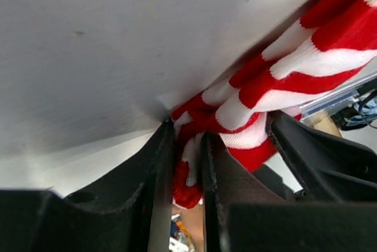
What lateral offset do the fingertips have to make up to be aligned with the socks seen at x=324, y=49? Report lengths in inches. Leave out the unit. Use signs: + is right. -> 1.5
